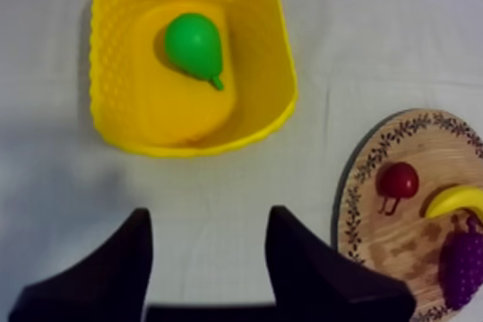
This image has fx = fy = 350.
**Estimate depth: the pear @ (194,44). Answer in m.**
It's about 0.368 m away.

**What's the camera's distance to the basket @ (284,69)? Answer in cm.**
Close to 32.8 cm.

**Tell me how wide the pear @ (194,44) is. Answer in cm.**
Roughly 6.5 cm.

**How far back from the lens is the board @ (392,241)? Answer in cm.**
I'd say 41.2 cm.

